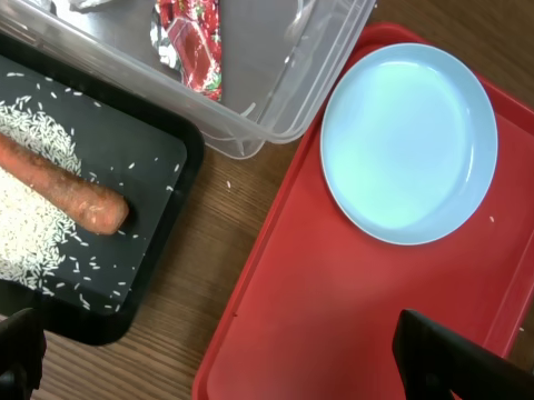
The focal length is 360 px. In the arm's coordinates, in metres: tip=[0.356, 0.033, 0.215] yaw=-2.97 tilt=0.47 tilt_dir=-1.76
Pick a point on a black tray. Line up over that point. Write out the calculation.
Black tray: at (96, 327)
Where the gripper would land: (175, 233)
Gap right in the image ~ -0.065 m
Gap up in the image ~ -0.075 m
Image right, in the arm's axes = (cos(yaw), sin(yaw)) = (cos(-2.97), sin(-2.97)) = (-0.985, -0.171)
Image up, in the arm's axes = (-sin(yaw), cos(yaw)) = (0.171, -0.985)
Move = gap right * image right + gap up * image up = -0.065 * (-0.985, -0.171) + (-0.075) * (0.171, -0.985) = (0.051, 0.085) m
New position = tip + move = (0.356, 0.033) + (0.051, 0.085) = (0.407, 0.118) m
Distance to move = sqrt(0.051**2 + 0.085**2) = 0.099 m
Already lined up (within 0.02 m)? 0.099 >= 0.02, so no
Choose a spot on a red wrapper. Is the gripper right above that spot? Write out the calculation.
Red wrapper: at (188, 17)
Where the gripper would land: (175, 233)
Gap right in the image ~ 0.008 m
Gap up in the image ~ 0.178 m
Image right, in the arm's axes = (cos(yaw), sin(yaw)) = (cos(-2.97), sin(-2.97)) = (-0.985, -0.171)
Image up, in the arm's axes = (-sin(yaw), cos(yaw)) = (0.171, -0.985)
Move = gap right * image right + gap up * image up = 0.008 * (-0.985, -0.171) + 0.178 * (0.171, -0.985) = (0.023, -0.177) m
New position = tip + move = (0.356, 0.033) + (0.023, -0.177) = (0.379, -0.144) m
Distance to move = sqrt(0.023**2 + (-0.177)**2) = 0.178 m
Lined up (within 0.02 m)? 0.178 >= 0.02, so no
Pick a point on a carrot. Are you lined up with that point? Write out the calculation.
Carrot: at (91, 203)
Where the gripper would land: (175, 233)
Gap right in the image ~ -0.063 m
Gap up in the image ~ 0.026 m
Image right, in the arm's axes = (cos(yaw), sin(yaw)) = (cos(-2.97), sin(-2.97)) = (-0.985, -0.171)
Image up, in the arm's axes = (-sin(yaw), cos(yaw)) = (0.171, -0.985)
Move = gap right * image right + gap up * image up = -0.063 * (-0.985, -0.171) + 0.026 * (0.171, -0.985) = (0.067, -0.015) m
New position = tip + move = (0.356, 0.033) + (0.067, -0.015) = (0.423, 0.018) m
Distance to move = sqrt(0.067**2 + (-0.015)**2) = 0.069 m
Lined up (within 0.02 m)? 0.069 >= 0.02, so no
